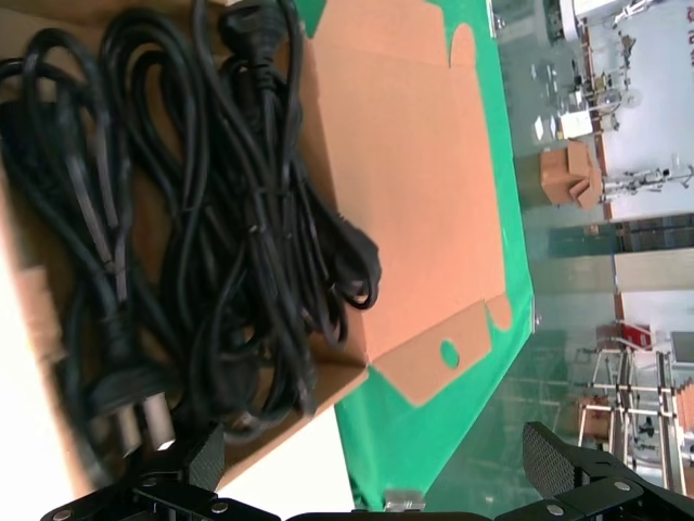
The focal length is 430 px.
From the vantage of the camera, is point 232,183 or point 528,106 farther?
point 528,106

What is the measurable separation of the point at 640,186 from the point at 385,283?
21.014ft

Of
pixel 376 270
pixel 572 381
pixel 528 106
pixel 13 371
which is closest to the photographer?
pixel 13 371

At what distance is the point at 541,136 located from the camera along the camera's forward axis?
391.9 cm

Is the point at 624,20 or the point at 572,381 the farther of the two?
the point at 624,20

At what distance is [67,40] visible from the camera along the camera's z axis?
0.173m

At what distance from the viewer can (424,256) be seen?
35.9 centimetres

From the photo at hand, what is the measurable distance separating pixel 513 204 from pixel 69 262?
0.719 meters

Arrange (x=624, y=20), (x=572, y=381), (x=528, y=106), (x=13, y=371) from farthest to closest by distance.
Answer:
1. (x=624, y=20)
2. (x=572, y=381)
3. (x=528, y=106)
4. (x=13, y=371)

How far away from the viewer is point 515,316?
0.707m

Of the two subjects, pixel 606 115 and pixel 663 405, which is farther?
pixel 606 115

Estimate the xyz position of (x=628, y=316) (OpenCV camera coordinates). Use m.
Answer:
(3.853, 0.742, 5.801)

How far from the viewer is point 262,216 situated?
217 millimetres

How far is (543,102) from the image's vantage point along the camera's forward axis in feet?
13.449

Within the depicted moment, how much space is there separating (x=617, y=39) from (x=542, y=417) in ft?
15.537

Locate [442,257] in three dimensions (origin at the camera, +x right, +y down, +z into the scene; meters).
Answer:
(0.083, -0.004, 0.377)

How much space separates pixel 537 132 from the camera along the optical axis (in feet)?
12.594

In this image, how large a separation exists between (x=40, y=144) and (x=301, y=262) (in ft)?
0.463

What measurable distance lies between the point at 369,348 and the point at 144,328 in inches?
6.37

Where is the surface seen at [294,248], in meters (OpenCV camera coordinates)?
(-0.031, -0.008, 0.241)

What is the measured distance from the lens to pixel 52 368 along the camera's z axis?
0.523ft

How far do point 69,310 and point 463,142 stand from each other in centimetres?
35.0

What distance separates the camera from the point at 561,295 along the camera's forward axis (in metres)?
3.964
